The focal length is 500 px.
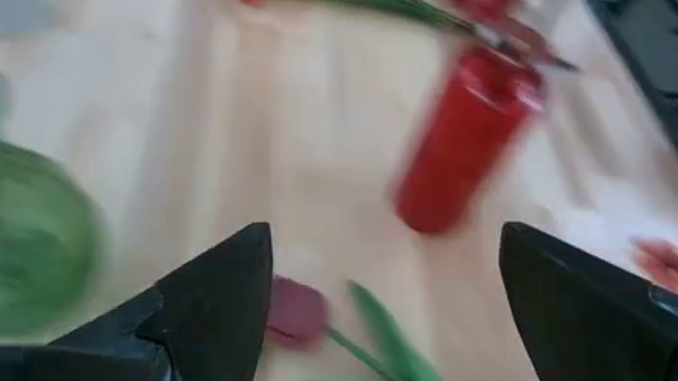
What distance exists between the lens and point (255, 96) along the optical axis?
0.36 metres

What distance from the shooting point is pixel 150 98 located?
340mm

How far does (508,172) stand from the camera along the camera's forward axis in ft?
1.19

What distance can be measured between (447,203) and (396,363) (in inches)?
3.69

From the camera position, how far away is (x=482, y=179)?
0.27 meters

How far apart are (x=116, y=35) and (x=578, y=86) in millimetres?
388

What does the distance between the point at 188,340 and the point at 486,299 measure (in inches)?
10.45

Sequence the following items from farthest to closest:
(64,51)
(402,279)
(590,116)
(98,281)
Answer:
(590,116) → (64,51) → (402,279) → (98,281)

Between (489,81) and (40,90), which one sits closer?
(489,81)

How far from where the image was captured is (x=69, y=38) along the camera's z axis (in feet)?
1.18

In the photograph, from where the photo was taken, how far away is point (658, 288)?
0.07 m

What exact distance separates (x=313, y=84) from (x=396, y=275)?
0.529ft

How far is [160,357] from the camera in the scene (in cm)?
5.8

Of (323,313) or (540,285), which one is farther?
(323,313)

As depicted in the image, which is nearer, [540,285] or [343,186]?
[540,285]

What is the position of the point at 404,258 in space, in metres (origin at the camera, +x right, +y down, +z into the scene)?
(0.040, 0.041, 0.307)

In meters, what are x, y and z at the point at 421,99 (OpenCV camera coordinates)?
(0.065, -0.072, 0.386)

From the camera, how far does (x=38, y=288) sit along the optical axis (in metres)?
0.21

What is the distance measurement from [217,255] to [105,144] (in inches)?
10.35

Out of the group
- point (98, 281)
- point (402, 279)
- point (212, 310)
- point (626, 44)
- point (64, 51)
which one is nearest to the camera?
point (212, 310)

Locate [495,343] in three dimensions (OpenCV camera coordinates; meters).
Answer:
(0.090, 0.087, 0.286)

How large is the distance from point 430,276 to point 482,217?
0.06 meters

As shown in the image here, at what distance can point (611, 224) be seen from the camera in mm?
354
